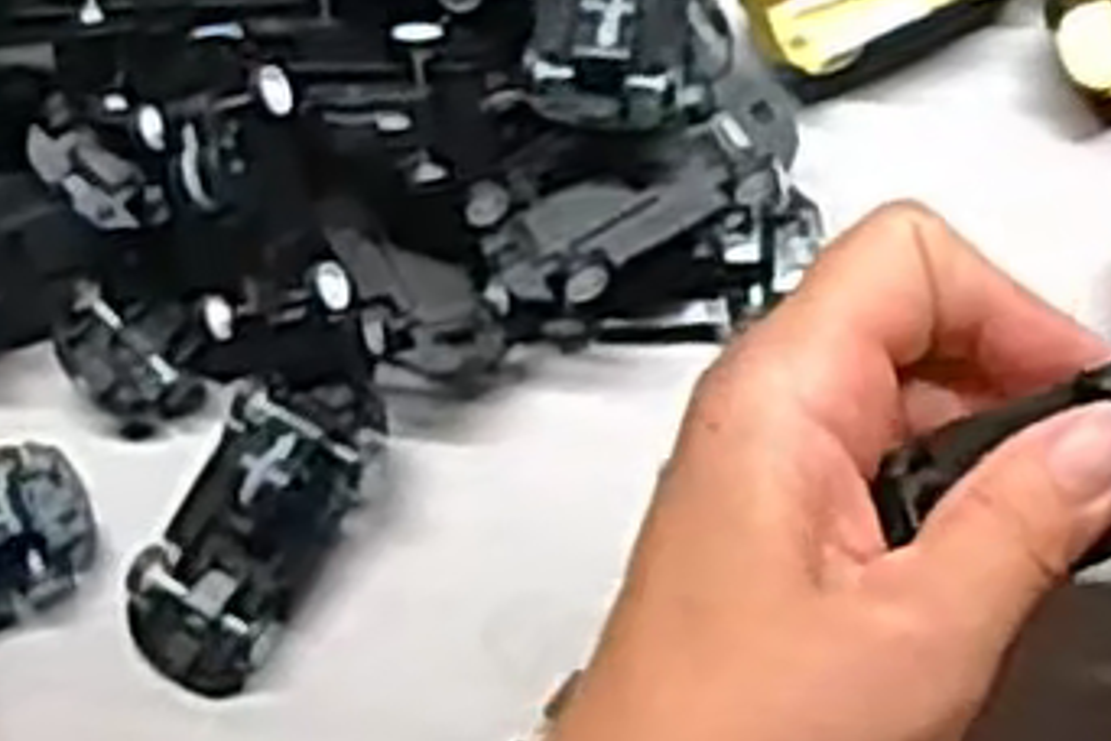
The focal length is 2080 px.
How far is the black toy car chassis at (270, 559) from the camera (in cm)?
40.2
